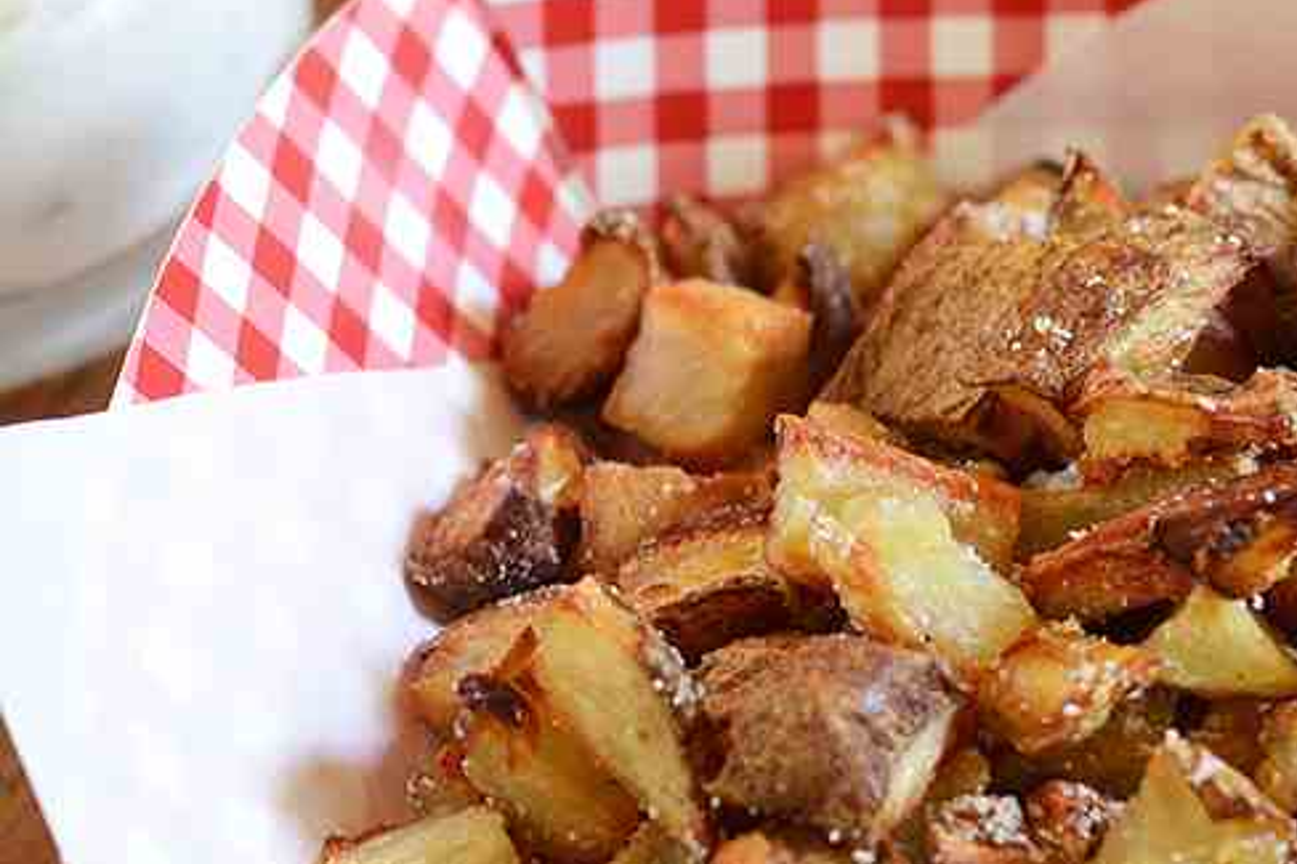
Query: What is the longest dimension of the roasted potato piece at 1035,317?
Result: 1.4 inches
Query: Quick one: is the potato skin on cube at 825,732 under 1 inch wide? Write 1 for yes and 0 for no.
Result: 1
Query: the roasted potato piece at 1035,317, width
Result: 0.7 inches
Query: Camera-to-roasted potato piece at 1035,317 range?
Result: 13.5 inches
